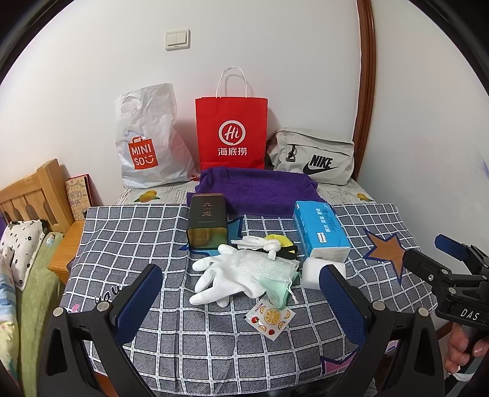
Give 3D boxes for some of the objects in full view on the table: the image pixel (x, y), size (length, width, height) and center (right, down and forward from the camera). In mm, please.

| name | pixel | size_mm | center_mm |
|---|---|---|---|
| white glove | [220, 279] | [106, 103, 53] | [-34, 125, 288] |

